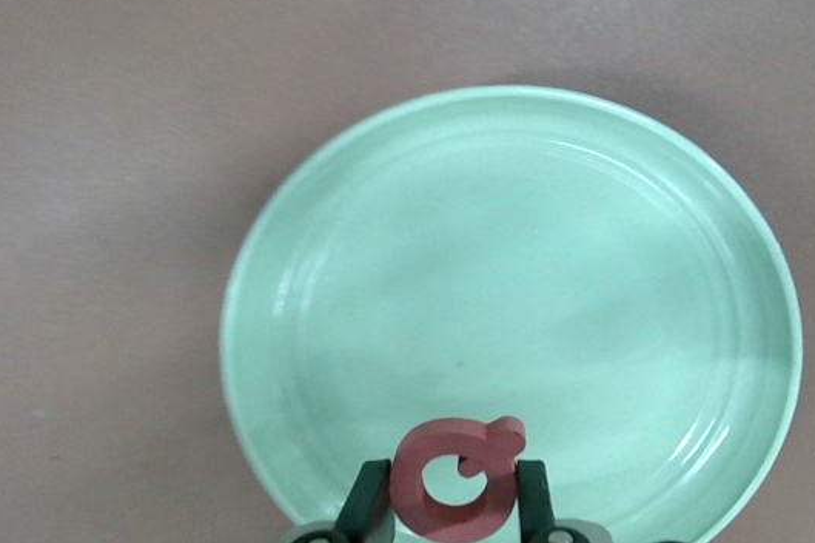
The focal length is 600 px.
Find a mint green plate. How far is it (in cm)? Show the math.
Location: (521, 250)
Opposite edges: (229, 285), (801, 344)
Size in pixels = sqrt((801 - 229)**2 + (344 - 285)**2) = 575 px
Physical size ~ 18.9 cm
Distance from the camera = focal length * physical size / size in pixels = 600 * 18.9 / 575 = 19.7 cm
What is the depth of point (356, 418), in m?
0.23
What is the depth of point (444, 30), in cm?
19.3
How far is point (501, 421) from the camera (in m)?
0.16
